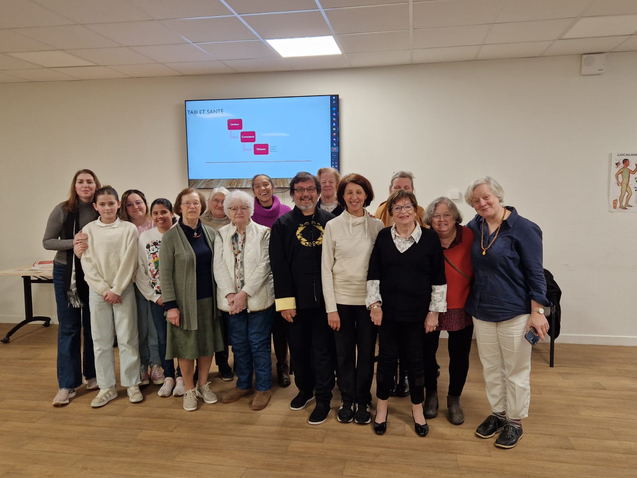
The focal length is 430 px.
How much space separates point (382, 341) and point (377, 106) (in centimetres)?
276

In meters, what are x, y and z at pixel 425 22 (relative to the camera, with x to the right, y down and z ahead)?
(0.81, -1.64, 3.25)

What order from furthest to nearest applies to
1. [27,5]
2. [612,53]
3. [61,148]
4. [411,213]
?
[61,148], [612,53], [27,5], [411,213]

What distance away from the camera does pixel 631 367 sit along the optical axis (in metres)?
3.63

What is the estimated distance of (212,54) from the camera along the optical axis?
400 cm

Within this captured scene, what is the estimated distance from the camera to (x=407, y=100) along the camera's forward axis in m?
4.40

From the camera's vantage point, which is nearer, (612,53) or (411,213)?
(411,213)

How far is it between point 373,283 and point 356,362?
671 mm

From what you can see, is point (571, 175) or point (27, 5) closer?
point (27, 5)

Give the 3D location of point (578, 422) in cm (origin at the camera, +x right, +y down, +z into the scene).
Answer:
(165, 116, 272)

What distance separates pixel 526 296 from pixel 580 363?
195 centimetres

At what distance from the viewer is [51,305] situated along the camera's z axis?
5125 mm

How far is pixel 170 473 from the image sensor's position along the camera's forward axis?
2256mm

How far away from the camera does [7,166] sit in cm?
505

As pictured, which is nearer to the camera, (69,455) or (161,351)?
(69,455)

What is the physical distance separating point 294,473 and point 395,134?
3.34m

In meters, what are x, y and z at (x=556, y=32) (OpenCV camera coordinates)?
(1.92, -1.67, 3.47)

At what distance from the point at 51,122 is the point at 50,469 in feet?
13.2

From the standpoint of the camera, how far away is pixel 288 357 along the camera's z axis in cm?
390

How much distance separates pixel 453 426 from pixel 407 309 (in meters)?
0.87

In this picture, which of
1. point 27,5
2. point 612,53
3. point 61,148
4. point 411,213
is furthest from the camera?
point 61,148

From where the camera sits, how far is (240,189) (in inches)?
187

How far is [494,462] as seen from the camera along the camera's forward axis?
229 cm
